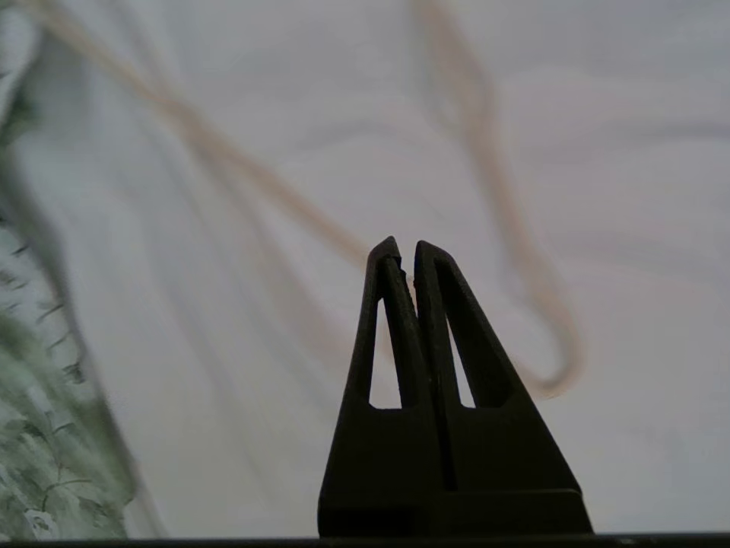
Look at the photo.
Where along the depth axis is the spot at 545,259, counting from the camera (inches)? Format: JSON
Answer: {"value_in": 6}
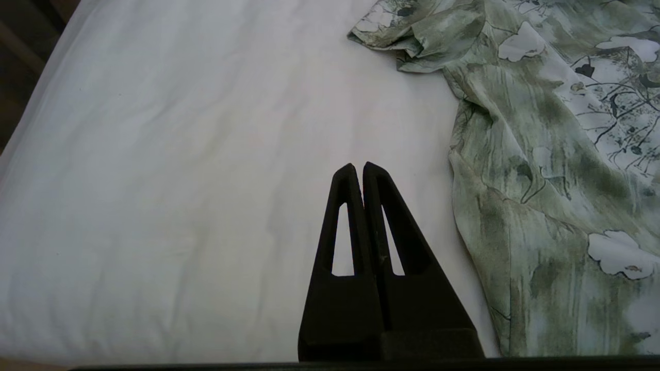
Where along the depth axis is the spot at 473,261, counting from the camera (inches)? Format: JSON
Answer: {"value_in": 10}
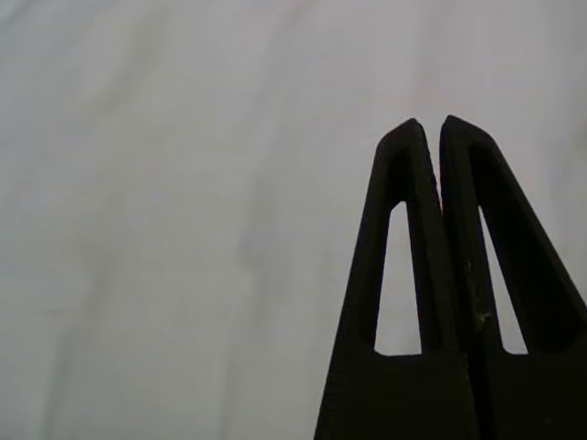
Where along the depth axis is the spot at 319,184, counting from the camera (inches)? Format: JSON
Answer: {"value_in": 11}
